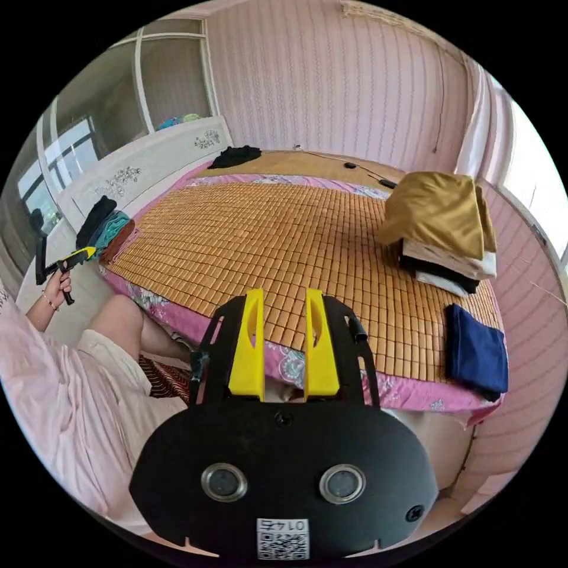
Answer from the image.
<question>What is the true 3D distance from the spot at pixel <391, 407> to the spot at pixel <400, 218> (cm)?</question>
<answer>40.4</answer>
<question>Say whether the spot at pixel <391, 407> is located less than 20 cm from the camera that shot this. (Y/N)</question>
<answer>N.</answer>
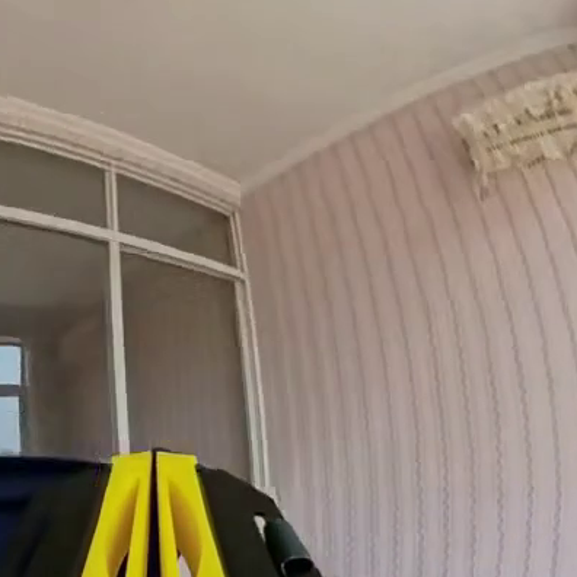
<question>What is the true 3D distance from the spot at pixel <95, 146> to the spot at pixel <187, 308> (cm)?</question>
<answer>93.2</answer>
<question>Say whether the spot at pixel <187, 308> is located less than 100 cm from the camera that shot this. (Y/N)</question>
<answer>N.</answer>
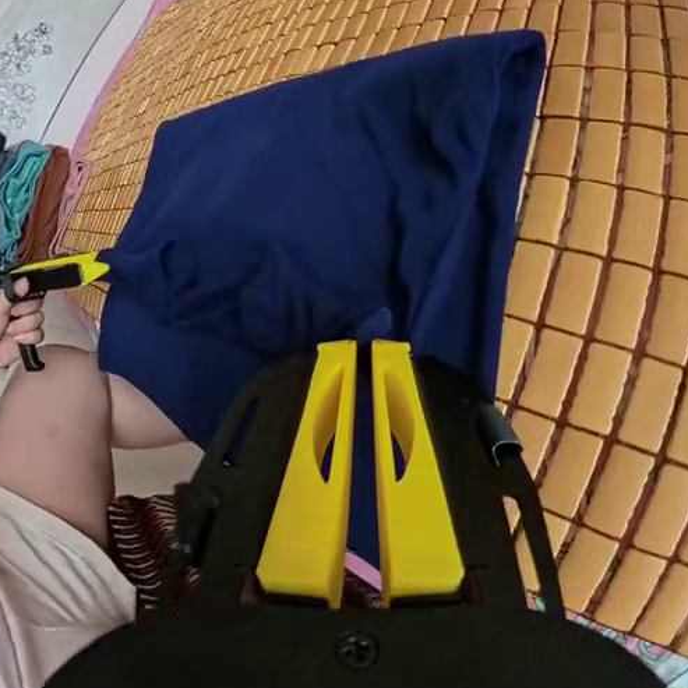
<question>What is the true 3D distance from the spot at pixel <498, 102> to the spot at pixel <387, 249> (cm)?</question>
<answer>9.4</answer>
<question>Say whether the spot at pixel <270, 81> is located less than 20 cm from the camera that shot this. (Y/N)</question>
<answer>N.</answer>
